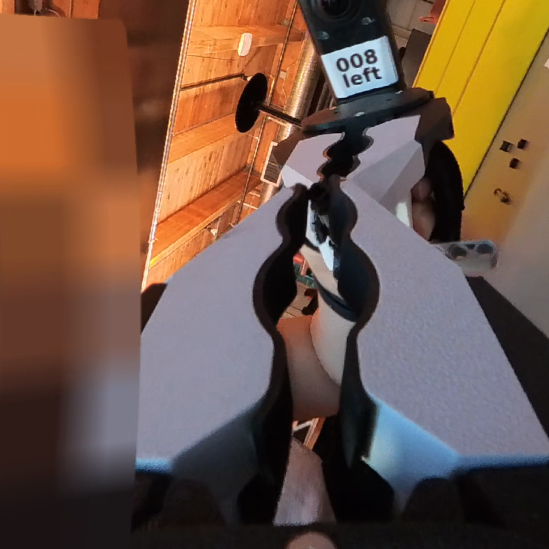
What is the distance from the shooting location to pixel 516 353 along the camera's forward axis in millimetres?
77

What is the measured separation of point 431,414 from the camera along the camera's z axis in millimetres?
70

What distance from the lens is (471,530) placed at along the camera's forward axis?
0.177 feet

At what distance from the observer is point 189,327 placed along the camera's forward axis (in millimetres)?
88

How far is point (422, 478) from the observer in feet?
0.22

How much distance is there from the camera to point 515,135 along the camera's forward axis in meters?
0.38

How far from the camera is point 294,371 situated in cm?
45.2
